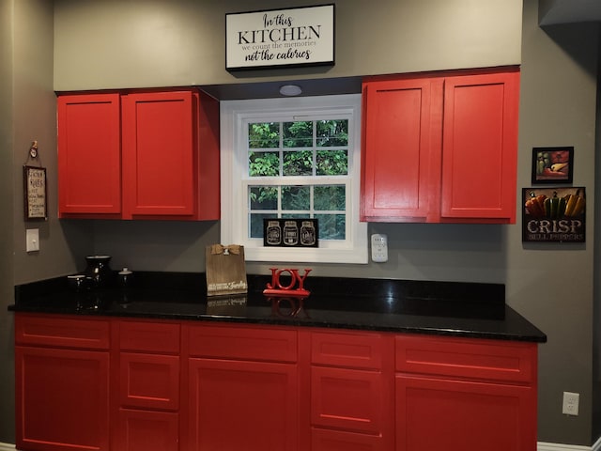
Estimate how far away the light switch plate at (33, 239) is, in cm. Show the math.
Edges: (32, 228), (33, 252)
Physical size ~ 13.3 cm
Size in pixels = sqrt((33 - 32)**2 + (252 - 228)**2) = 24 px
Focal length ~ 400 px
Distance = focal length * physical size / size in pixels = 400 * 13.3 / 24 = 221.7 cm
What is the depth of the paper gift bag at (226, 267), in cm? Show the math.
Edges: (226, 245), (226, 296)
Physical size ~ 31.3 cm
Size in pixels = 296 - 245 = 51 px
Distance = focal length * physical size / size in pixels = 400 * 31.3 / 51 = 245.5 cm
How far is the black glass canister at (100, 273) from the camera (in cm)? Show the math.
Edges: (98, 254), (98, 288)
Physical size ~ 21.2 cm
Size in pixels = 288 - 254 = 34 px
Distance = focal length * physical size / size in pixels = 400 * 21.2 / 34 = 249.4 cm
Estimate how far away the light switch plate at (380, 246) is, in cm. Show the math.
Edges: (379, 233), (380, 263)
Physical size ~ 17.7 cm
Size in pixels = sqrt((380 - 379)**2 + (263 - 233)**2) = 30 px
Distance = focal length * physical size / size in pixels = 400 * 17.7 / 30 = 236.0 cm
